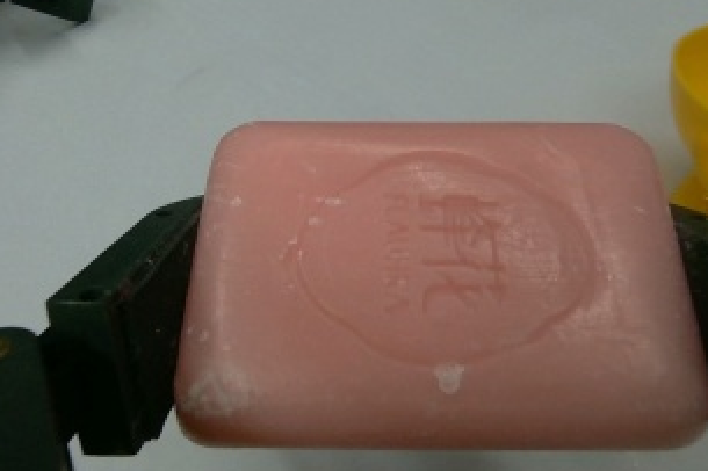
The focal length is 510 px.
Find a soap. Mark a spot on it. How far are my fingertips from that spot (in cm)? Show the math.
Where the fingertips would meet: at (419, 235), depth ~ 11.2 cm
Soap: at (439, 305), depth ~ 7.2 cm
Ahead = object depth - fingertip depth = 7.2 - 11.2 = -4.0 cm
Right of the fingertips ~ 0.0 cm
Down from the fingertips ~ 0.8 cm
Straight-line distance = sqrt(ahead**2 + right**2 + down**2) = sqrt((-4.0)**2 + 0.0**2 + 0.8**2) = 4.1 cm
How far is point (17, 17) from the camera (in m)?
0.314
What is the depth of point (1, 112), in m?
0.261
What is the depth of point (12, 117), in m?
0.257
